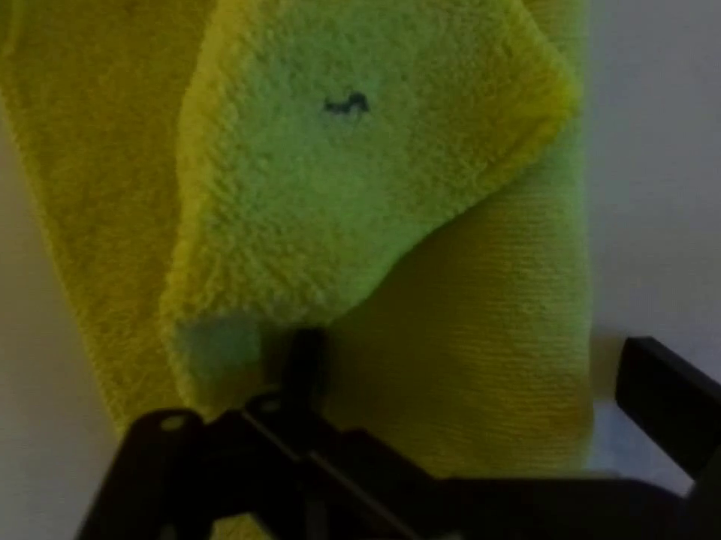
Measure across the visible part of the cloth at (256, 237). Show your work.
Actual size ≈ 15.1 cm
Edges: (46, 237), (583, 237)
Apparent size = 583 − 46 = 537 px
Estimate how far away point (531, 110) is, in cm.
12.9
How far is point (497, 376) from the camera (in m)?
0.144
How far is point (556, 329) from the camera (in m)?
0.141
